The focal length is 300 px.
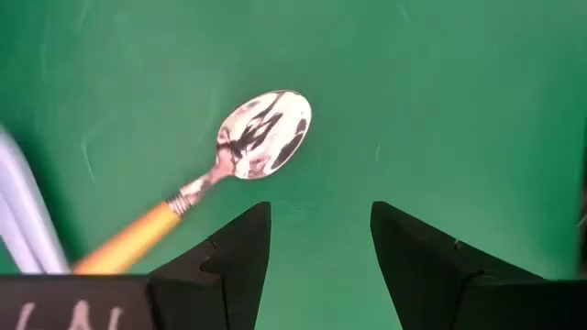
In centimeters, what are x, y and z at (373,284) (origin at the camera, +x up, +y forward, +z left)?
(-7.8, 19.7, -5.2)

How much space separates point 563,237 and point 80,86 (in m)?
0.341

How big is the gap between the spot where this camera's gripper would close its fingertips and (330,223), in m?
0.082

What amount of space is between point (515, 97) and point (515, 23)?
0.052 meters

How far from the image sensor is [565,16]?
215 millimetres

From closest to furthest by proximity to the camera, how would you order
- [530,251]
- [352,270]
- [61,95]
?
[61,95] → [352,270] → [530,251]

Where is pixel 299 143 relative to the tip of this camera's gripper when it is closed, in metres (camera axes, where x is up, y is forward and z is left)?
(0.033, 0.060, 0.008)

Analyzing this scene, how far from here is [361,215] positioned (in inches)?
7.60

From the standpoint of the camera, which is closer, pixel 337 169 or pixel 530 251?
pixel 337 169

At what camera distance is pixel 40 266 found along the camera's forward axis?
0.154m

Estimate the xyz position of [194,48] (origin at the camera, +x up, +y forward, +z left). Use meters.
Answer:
(0.069, 0.171, 0.058)

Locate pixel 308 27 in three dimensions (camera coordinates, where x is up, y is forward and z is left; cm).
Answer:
(8.6, 18.2, -0.8)

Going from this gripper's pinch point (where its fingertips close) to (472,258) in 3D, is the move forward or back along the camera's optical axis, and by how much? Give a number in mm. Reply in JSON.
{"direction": "back", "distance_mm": 46}

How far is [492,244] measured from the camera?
0.212m

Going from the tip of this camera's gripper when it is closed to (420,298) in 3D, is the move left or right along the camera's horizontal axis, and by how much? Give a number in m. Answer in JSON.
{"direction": "right", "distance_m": 0.022}

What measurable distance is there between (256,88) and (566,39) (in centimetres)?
23.0

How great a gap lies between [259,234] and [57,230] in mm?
146

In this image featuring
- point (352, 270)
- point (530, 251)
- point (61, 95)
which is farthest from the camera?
point (530, 251)

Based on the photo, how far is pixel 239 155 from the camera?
0.164 m

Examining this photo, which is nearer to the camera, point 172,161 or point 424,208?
point 172,161

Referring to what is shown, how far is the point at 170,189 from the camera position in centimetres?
17.1

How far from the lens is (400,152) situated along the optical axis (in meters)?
0.196

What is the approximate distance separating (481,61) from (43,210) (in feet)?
0.925

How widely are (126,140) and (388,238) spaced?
0.490ft

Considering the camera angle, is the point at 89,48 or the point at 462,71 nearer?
the point at 89,48

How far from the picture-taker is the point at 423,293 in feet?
0.240

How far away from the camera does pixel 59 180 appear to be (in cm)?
16.1
